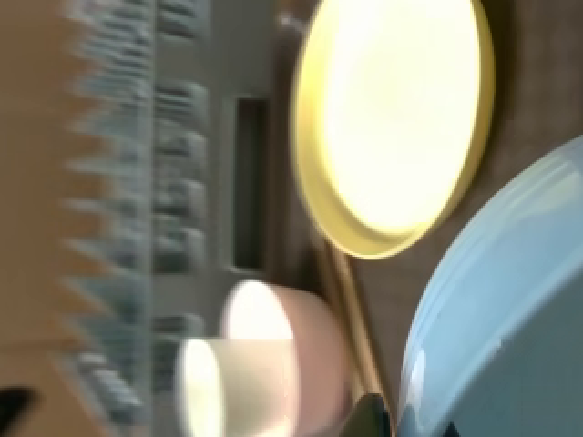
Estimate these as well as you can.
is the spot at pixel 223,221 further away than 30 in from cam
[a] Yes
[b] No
b
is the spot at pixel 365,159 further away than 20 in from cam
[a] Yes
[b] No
b
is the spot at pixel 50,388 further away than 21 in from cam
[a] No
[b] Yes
b
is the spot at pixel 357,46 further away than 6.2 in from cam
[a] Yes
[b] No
a
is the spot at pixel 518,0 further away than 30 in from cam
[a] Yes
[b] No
b
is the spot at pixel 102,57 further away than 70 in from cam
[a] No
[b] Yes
a
